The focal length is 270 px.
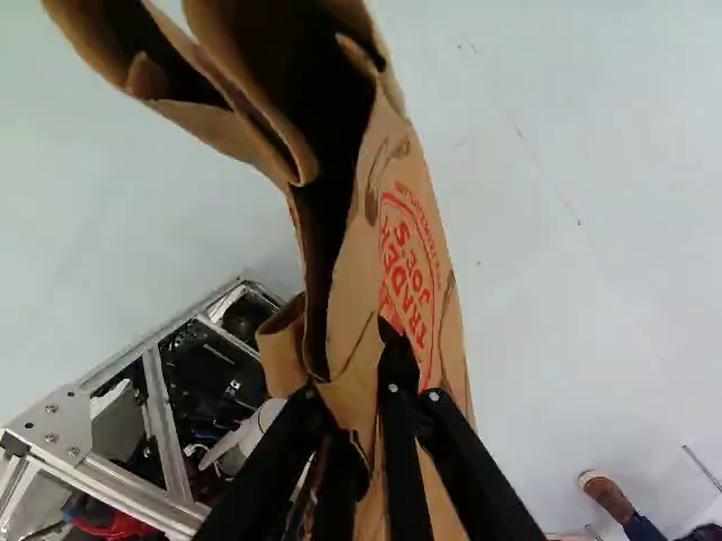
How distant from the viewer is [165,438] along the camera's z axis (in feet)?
0.836

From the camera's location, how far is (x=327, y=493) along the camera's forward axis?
0.283 ft

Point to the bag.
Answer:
[446,306]

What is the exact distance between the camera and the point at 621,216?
28.45 inches

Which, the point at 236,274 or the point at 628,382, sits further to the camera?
the point at 628,382

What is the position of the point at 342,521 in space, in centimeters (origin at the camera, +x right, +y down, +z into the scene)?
(-0.8, 7.1, 7.9)

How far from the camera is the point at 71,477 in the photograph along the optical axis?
163mm

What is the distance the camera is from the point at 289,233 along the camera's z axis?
708 mm

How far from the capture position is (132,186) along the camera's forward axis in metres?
0.649

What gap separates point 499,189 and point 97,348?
121.3 centimetres

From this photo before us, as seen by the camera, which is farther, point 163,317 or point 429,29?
point 163,317

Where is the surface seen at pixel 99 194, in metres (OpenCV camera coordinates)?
(-0.669, -0.220, 0.649)

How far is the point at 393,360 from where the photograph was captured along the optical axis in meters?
0.141

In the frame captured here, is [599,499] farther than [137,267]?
Yes

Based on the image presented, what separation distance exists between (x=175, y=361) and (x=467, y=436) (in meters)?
0.443

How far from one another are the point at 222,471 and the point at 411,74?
2.745ft

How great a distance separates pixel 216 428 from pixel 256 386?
0.108 metres

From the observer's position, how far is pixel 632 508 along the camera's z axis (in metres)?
0.974
